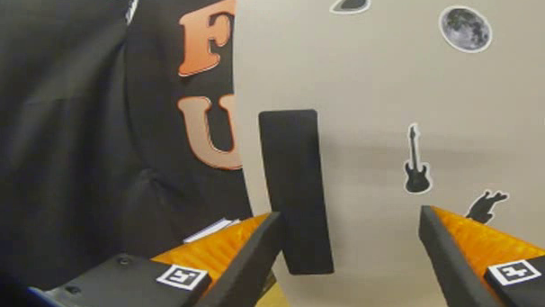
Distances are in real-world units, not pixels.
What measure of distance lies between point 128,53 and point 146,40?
0.11 meters

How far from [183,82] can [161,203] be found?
0.55 m

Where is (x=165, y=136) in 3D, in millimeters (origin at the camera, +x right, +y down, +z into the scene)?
(-421, -63, 1103)

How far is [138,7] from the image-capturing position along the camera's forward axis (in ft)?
3.73

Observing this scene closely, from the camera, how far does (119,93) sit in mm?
1120

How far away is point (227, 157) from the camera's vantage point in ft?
3.25

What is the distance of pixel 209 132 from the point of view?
1.01m

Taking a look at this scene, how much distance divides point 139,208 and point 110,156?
267 mm

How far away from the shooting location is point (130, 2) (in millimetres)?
1163

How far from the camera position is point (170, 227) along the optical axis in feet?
3.77

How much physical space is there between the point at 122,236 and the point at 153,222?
0.611 feet

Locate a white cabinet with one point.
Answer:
(415, 76)

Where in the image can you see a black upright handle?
(296, 189)

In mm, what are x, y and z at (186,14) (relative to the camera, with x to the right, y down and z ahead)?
(-375, -596, 1015)

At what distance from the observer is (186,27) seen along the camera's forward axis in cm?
101.5

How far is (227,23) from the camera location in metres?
0.93
